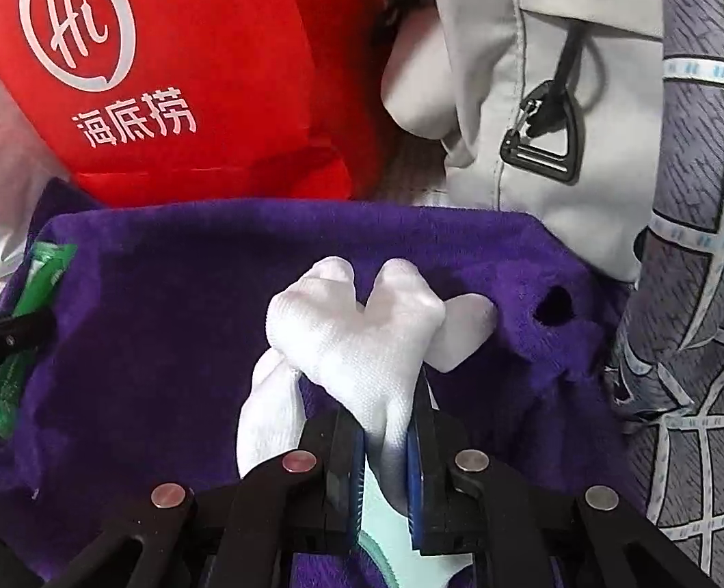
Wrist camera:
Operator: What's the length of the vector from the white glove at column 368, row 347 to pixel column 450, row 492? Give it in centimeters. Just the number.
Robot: 4.3
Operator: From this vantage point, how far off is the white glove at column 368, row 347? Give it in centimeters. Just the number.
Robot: 10.6
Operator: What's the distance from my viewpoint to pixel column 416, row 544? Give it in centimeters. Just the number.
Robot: 6.9
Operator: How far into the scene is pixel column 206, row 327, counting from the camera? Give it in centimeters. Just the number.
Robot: 21.3
